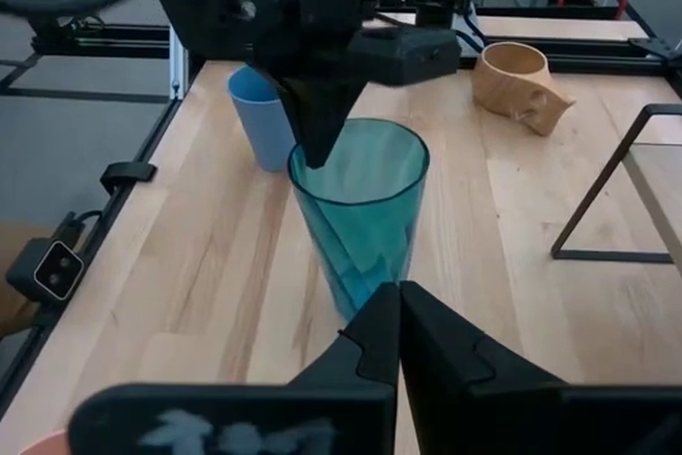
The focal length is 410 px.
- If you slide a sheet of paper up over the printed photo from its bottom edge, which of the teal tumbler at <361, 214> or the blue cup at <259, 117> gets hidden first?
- the teal tumbler
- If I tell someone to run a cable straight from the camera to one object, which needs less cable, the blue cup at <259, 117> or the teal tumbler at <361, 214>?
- the teal tumbler
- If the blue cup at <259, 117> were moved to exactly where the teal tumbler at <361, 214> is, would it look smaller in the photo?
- no
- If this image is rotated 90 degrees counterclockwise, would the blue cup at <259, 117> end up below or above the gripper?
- below
